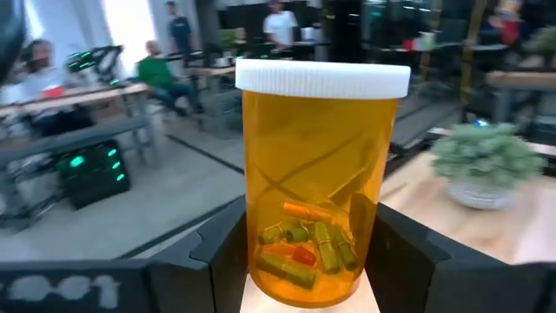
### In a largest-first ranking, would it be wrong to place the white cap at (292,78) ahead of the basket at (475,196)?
Yes

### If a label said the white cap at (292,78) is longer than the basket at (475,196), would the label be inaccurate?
Yes

